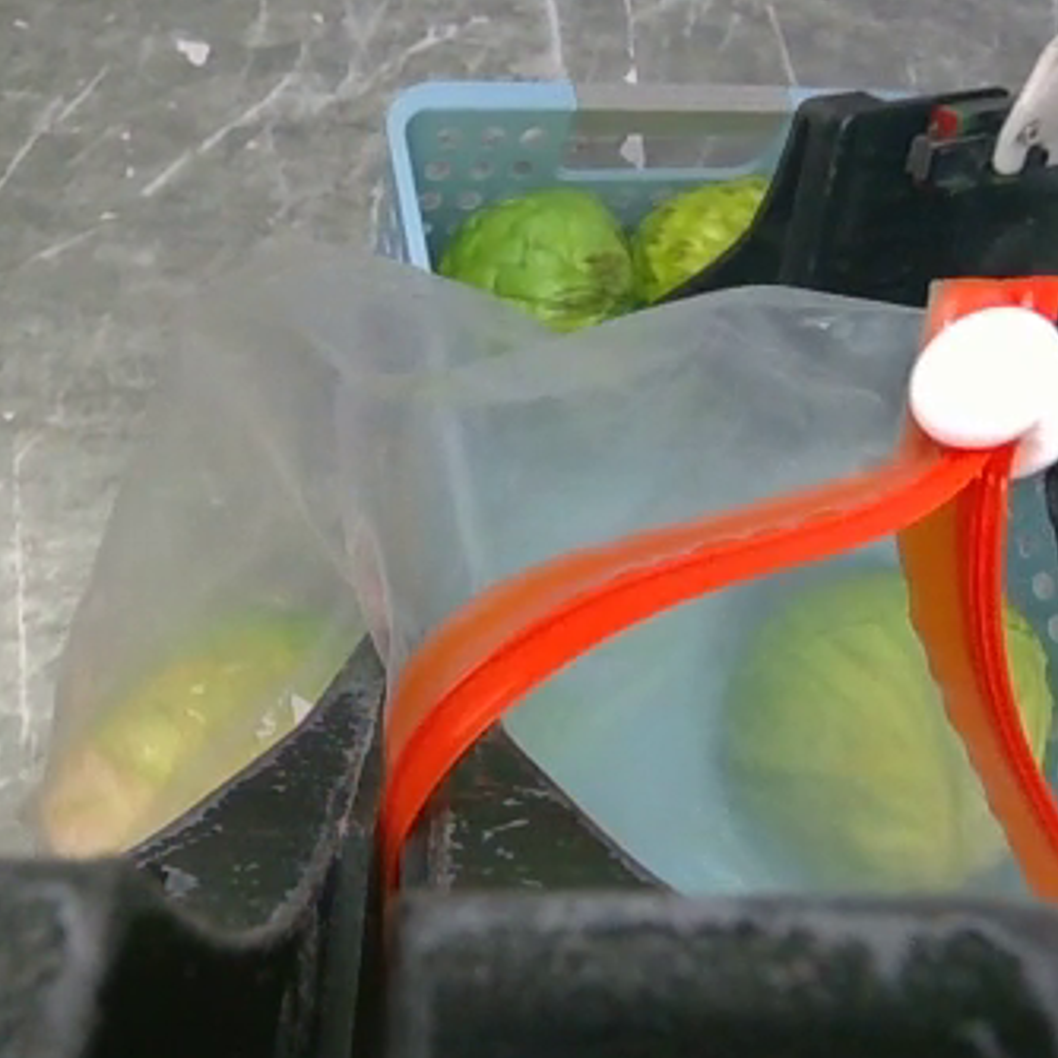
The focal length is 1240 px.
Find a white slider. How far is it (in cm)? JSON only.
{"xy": [999, 378], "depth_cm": 12.7}
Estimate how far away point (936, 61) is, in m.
0.571
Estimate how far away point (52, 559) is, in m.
0.387
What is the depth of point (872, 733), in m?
0.358
